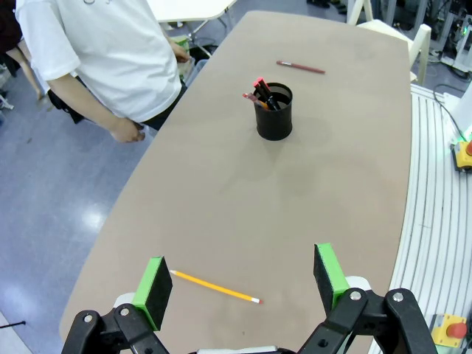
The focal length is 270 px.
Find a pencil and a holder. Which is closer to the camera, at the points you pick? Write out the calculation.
Pencil: pixel (214, 287), depth ≈ 46.0 cm
Holder: pixel (274, 113), depth ≈ 51.2 cm
Compare the depths: 46.0 < 51.2
Answer: pencil
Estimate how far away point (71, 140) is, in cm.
210.4
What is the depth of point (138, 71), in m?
0.68
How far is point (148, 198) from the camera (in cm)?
57.5
